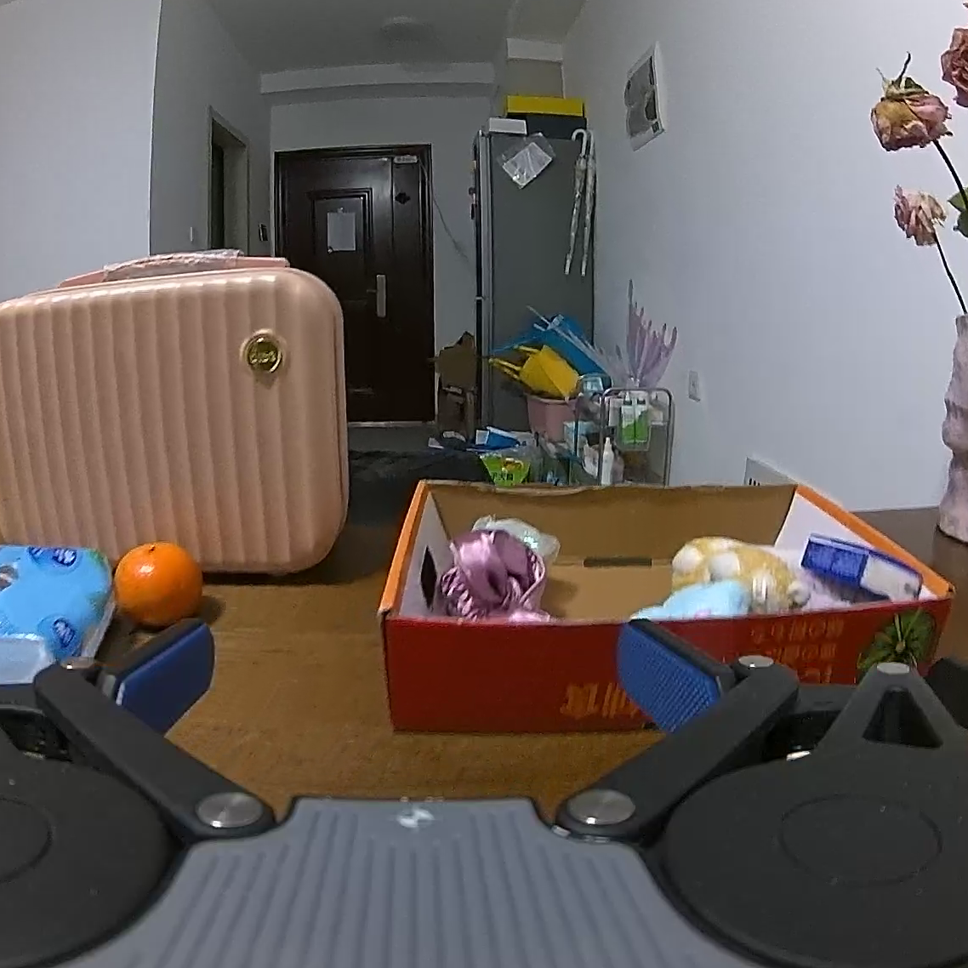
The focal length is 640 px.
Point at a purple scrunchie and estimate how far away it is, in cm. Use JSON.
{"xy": [498, 577], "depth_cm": 37.3}
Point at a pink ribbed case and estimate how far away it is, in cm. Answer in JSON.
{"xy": [139, 417], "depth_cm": 44.1}
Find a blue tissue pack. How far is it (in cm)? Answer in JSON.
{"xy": [31, 608], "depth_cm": 31.1}
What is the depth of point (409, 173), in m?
4.402
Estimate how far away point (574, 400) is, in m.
2.344
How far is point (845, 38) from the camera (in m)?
0.816
